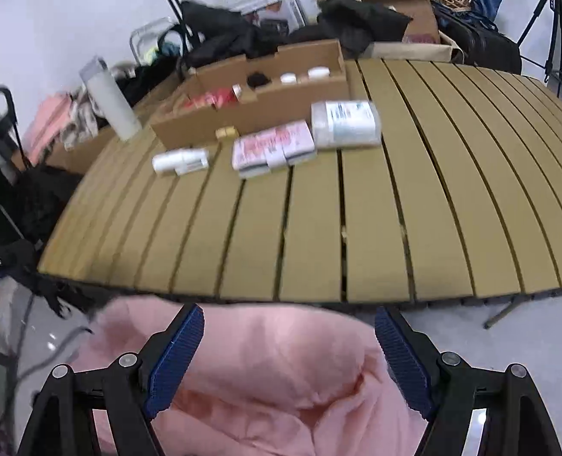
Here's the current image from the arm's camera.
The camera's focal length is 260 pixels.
Guess how far the spot at pixel x=244, y=117 is from the lens. Report lengths in cm.
Answer:
37
I want to know how far the spot at pixel x=170, y=283 is from the camera. Report lengths in cm.
Answer:
27
Which is closer to the camera if you compare the spot at pixel x=267, y=372 and the spot at pixel x=307, y=188?
Answer:
spot at pixel x=267, y=372
Next, the distance between the spot at pixel x=181, y=173 and the spot at pixel x=307, y=188. Report lengths in cm.
Answer:
20
Is it more than 9 cm from the camera to the spot at pixel x=187, y=388?
Answer:
yes
